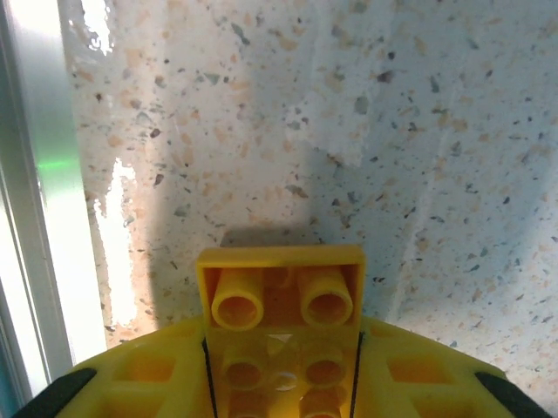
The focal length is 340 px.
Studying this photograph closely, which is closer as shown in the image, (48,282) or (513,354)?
(48,282)

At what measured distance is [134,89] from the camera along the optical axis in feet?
0.216

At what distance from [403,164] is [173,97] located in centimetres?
5.2

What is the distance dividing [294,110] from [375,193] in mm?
28

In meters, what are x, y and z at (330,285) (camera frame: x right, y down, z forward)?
(0.009, 0.014, 0.063)

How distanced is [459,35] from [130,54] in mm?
65

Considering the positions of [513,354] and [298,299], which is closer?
[298,299]

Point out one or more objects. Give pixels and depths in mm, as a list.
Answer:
- orange brick (281, 300): 71 mm

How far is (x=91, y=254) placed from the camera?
3.16 inches

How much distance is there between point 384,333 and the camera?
0.076 metres

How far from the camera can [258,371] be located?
0.231ft

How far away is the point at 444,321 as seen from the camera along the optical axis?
9.9 cm

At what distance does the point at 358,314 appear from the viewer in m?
0.069

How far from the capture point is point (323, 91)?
69mm

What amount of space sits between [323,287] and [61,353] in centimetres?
7.7

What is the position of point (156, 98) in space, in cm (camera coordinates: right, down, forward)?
(-2.4, -2.2, 6.7)

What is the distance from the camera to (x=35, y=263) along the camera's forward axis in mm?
80

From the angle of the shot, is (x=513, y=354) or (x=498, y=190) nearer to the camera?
(x=498, y=190)
